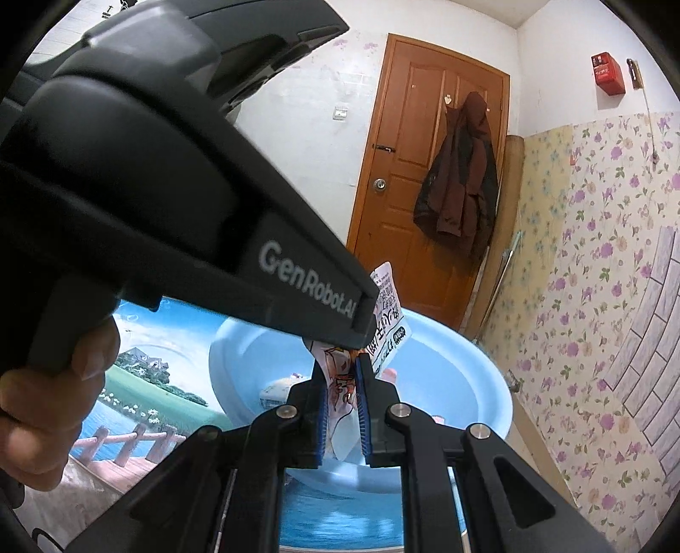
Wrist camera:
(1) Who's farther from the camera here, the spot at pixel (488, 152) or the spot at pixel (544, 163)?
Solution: spot at pixel (488, 152)
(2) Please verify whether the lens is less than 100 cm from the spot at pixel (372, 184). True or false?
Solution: False.
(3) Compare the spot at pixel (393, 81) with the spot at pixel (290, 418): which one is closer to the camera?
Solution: spot at pixel (290, 418)
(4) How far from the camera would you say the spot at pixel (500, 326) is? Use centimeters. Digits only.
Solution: 126
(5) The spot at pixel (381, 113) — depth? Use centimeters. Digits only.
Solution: 134
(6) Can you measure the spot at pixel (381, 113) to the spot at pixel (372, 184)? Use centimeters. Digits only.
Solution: 49
